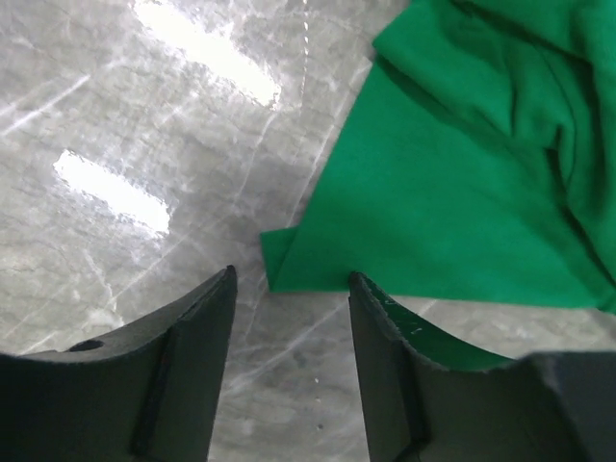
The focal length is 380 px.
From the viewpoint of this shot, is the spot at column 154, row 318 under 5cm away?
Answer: no
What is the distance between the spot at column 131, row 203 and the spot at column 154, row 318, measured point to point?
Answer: 6.2cm
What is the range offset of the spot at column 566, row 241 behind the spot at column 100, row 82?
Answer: 3.2cm
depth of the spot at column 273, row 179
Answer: 14.6cm
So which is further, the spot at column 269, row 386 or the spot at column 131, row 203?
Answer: the spot at column 269, row 386
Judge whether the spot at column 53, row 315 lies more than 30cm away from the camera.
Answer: no
